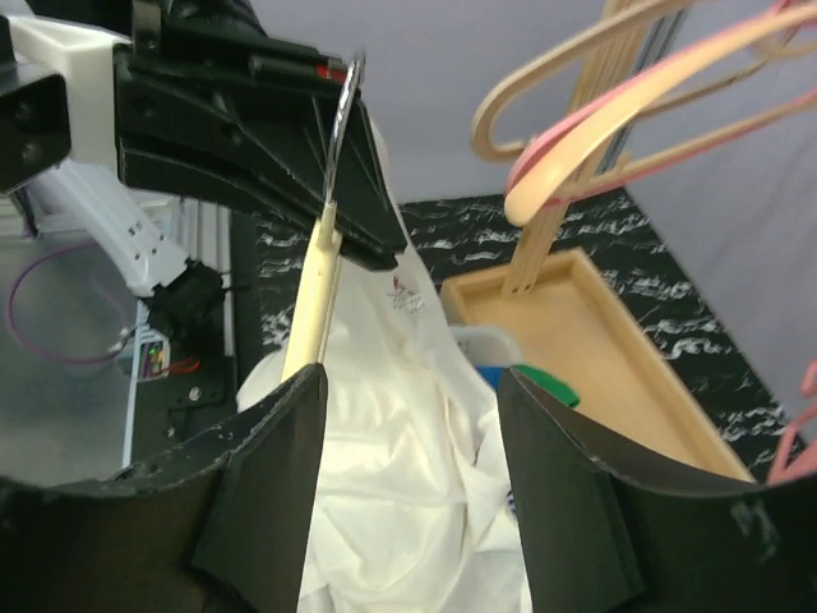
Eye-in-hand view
Prompt: Tell me the gap between the fingertips and the white arm segment at x=72, y=50. [inches]
Response: 6.9 inches

